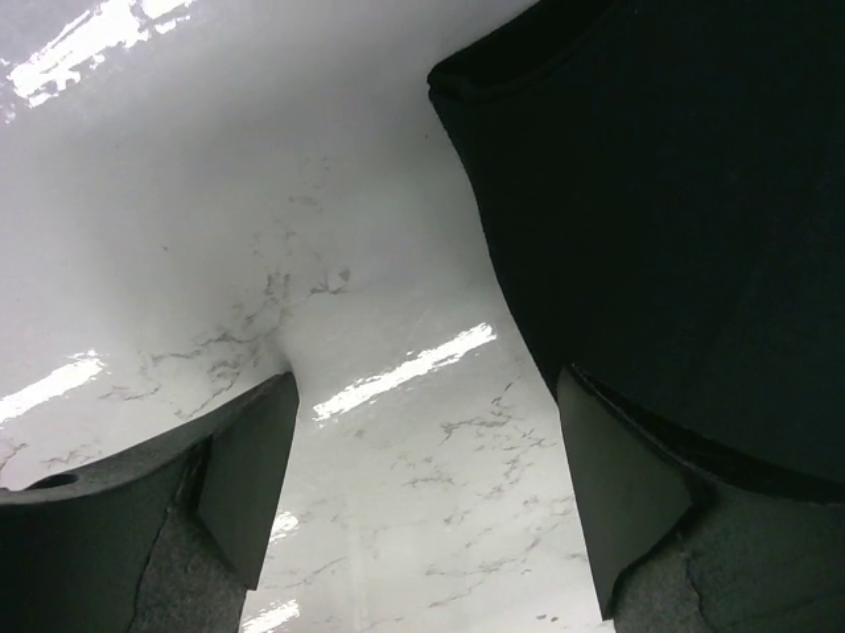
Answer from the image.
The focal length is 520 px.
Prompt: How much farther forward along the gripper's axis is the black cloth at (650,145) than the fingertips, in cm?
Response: 3.2

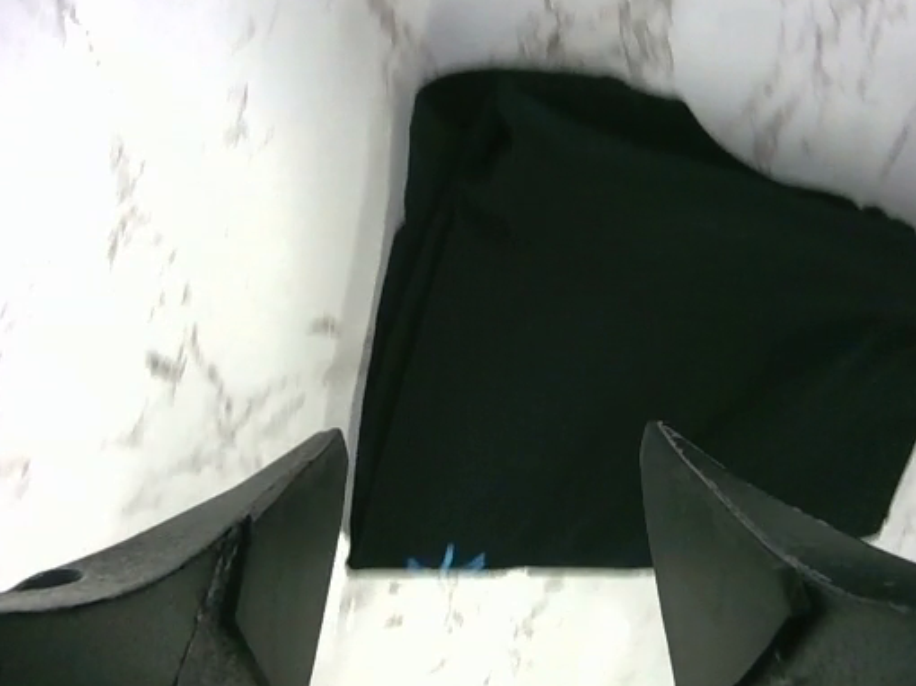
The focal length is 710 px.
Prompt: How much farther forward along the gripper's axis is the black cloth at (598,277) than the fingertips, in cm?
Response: 13.0

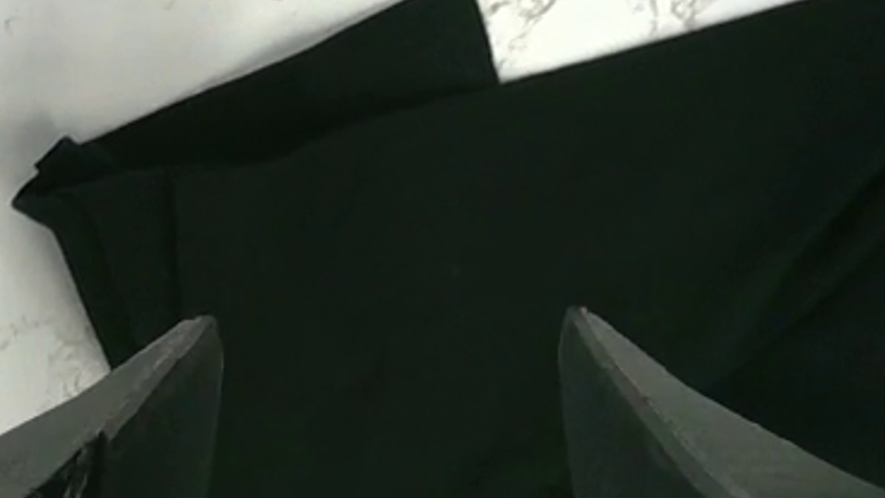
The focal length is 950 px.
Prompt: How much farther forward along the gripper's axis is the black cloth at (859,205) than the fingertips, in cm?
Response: 18.0

